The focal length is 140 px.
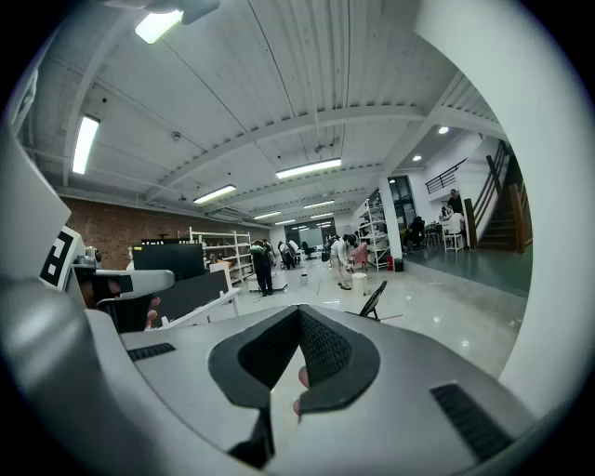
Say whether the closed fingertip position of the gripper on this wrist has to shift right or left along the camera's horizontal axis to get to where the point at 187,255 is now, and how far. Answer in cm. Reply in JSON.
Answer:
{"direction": "left", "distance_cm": 92.2}

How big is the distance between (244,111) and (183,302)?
213.8 cm

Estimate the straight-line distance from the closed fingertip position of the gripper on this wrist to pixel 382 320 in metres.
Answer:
2.081

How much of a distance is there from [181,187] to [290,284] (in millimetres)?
3894

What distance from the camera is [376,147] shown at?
8.058 feet

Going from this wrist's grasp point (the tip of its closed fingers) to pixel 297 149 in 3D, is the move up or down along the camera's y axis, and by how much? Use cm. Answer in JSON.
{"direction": "up", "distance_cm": 169.3}

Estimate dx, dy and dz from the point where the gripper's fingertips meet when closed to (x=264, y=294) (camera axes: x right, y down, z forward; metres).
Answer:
(-0.876, 1.363, 3.177)

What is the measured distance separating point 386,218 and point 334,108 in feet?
10.364

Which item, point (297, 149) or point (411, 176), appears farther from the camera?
point (411, 176)

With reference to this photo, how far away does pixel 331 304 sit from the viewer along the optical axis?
7.712 feet

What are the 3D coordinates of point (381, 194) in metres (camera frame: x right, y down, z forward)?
(2.391, -1.248, 3.697)

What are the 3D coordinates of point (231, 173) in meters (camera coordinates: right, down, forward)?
(-1.515, -1.401, 2.745)

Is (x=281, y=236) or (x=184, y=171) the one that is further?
(x=281, y=236)

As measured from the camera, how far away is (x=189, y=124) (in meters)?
1.245

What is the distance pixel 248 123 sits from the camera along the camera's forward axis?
1.556 metres

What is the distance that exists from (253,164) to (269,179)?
2.784 ft

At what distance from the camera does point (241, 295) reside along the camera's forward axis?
3490 mm

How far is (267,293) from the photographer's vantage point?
10.904ft

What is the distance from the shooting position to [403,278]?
2712 millimetres

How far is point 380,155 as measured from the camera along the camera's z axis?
2.808 m

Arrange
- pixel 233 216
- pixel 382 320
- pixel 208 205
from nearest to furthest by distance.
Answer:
pixel 382 320 → pixel 208 205 → pixel 233 216

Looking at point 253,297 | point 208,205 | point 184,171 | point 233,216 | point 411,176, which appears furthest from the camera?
point 411,176

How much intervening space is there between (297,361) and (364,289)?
1.746m

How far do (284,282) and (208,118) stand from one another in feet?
12.421

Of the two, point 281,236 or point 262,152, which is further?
point 281,236

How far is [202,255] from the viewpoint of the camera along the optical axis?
3.680ft

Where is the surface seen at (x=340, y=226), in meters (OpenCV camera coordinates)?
(1.679, -0.448, 5.668)
